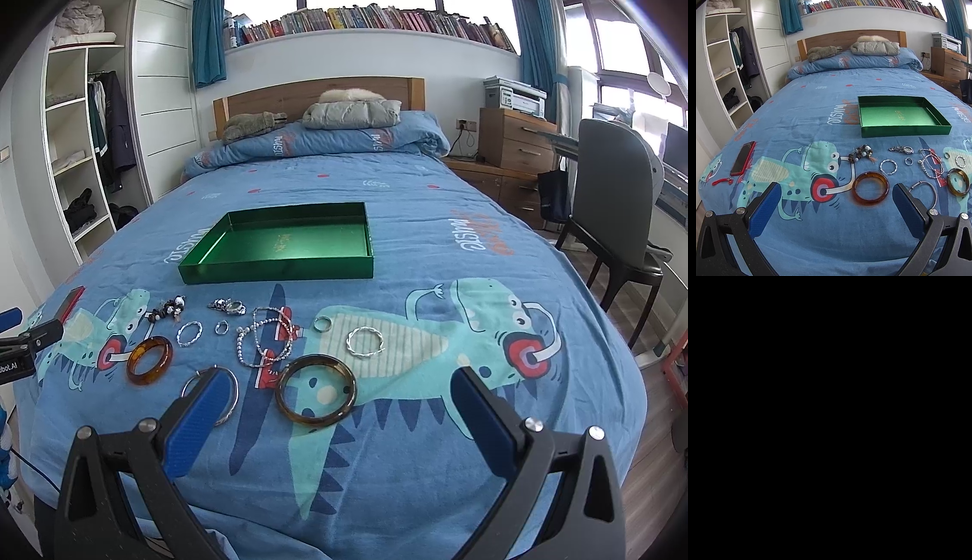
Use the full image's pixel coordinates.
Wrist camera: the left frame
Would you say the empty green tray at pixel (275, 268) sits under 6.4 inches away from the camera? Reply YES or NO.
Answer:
NO
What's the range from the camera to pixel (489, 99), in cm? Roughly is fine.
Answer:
around 130 centimeters
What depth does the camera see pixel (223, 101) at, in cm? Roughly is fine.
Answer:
around 148 centimeters
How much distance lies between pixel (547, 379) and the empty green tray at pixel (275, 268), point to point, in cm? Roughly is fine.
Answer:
around 36 centimeters
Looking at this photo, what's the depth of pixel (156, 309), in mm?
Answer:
around 337 millimeters
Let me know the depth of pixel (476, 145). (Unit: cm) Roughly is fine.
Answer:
around 160 centimeters
